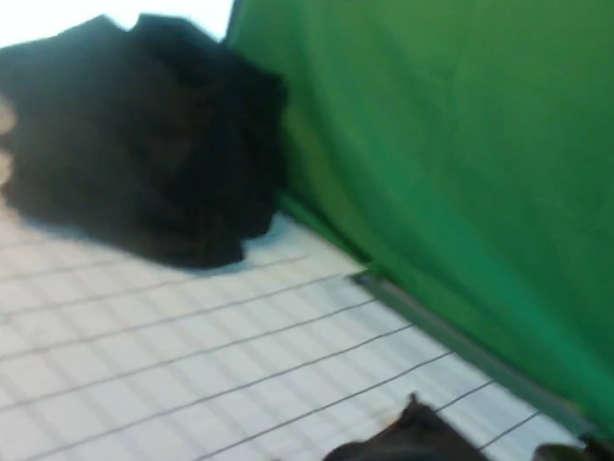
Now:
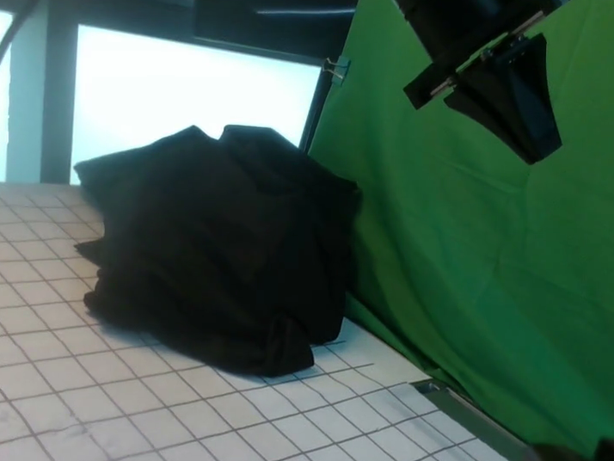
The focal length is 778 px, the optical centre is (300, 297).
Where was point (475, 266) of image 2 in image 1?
[406, 157]
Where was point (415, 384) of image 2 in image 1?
[350, 276]
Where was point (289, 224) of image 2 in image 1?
[217, 112]
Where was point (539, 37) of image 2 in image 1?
moved
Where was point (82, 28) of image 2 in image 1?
out of view
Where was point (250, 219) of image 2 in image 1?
[176, 107]
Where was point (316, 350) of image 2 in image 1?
[248, 243]
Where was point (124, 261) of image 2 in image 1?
[38, 153]
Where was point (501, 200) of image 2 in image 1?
[432, 89]
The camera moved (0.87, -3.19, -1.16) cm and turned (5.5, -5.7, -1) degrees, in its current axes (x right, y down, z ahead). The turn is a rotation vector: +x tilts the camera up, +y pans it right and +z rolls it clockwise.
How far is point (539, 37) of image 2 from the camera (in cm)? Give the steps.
Match in image 1: it moved, so can't triangulate
Depth: about 48.4 cm
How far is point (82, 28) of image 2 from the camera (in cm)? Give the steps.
Match in image 1: out of view, so can't triangulate
Depth: about 99.1 cm
